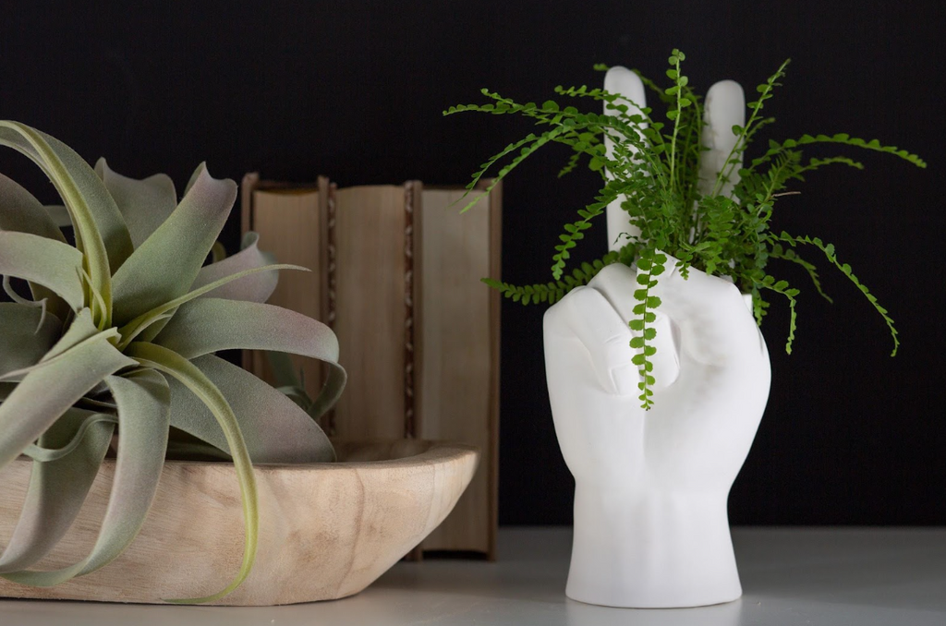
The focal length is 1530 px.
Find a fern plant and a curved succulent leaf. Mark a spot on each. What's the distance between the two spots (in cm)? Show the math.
Fern plant: at (674, 197), depth ≈ 78.5 cm
Curved succulent leaf: at (229, 433), depth ≈ 68.7 cm
Gap across the image ≈ 24.1 cm
Depth gap = 78.5 - 68.7 = 9.8 cm
Total distance = sqrt(gap across the image^2 + depth gap^2) = sqrt(24.1^2 + 9.8^2) = 26.0 cm
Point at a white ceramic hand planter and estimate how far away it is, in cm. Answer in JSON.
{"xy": [685, 423], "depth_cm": 76.5}
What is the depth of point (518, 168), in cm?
97.9
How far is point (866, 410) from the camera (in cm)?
97.1
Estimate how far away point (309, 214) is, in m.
0.885
